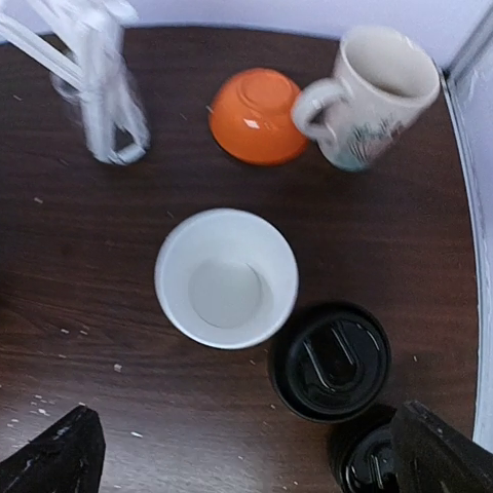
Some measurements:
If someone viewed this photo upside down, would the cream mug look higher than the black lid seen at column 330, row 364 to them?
no
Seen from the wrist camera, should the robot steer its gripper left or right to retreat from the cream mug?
left
